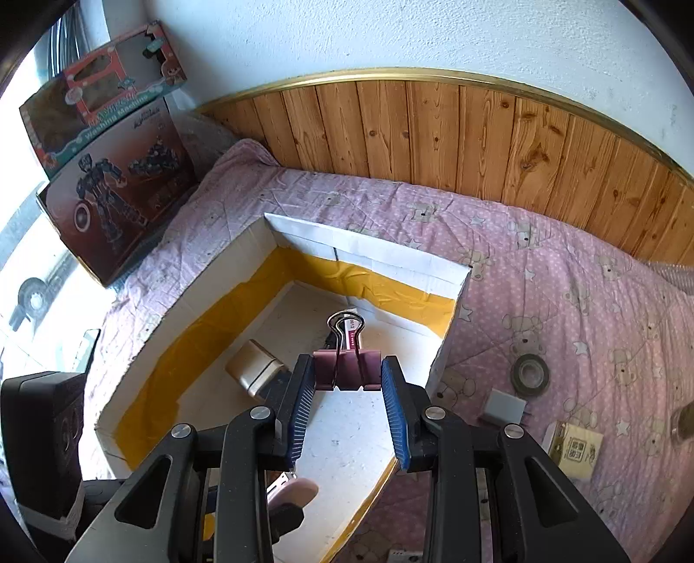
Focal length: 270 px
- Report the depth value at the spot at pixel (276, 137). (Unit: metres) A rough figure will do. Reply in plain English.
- Maybe 0.55 meters.
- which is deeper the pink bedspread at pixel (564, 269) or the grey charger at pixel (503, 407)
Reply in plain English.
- Farther: the pink bedspread
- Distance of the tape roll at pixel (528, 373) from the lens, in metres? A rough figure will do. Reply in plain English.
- About 0.23 meters.
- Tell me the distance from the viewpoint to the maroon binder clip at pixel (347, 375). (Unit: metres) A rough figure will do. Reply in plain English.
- Close to 0.12 meters.
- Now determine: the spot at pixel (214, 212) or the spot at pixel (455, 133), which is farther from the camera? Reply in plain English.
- That's the spot at pixel (214, 212).
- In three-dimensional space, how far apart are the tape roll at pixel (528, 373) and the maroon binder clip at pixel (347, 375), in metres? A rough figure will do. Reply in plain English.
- It comes to 0.23 meters.
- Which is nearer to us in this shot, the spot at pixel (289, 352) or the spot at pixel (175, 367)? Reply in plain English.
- Looks like the spot at pixel (175, 367).
